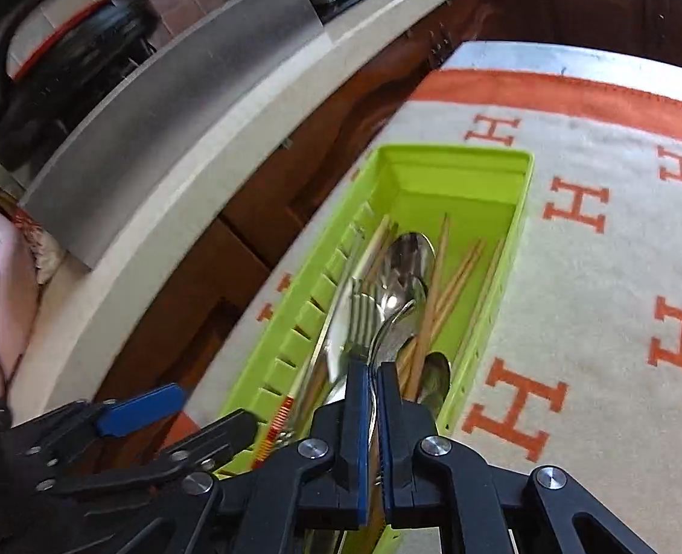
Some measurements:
[request] I need the actual distance from the metal spoon near 401,304 to the lime green utensil tray near 511,238, not the on-screen one. No need to be exact.
[reply] ~0.08 meters
[request] How far back from the lens is the metal spoon near 401,304? No need to be exact.
[reply] ~0.22 meters
[request] Please tell me the depth of the lime green utensil tray near 511,238 as seen from the camera. No need to be exact.
[reply] ~0.18 meters
[request] Does point 453,253 lie beyond 0.6 meters of the camera? Return a boolean.
[reply] False
[request] Work out how far point 428,299 is from the camera's viewpoint. No need to be exact.
[reply] ~0.21 meters
[request] If you stretched a string from point 471,227 straight to point 428,299, how long would it be? No need to be exact.
[reply] ~0.07 meters
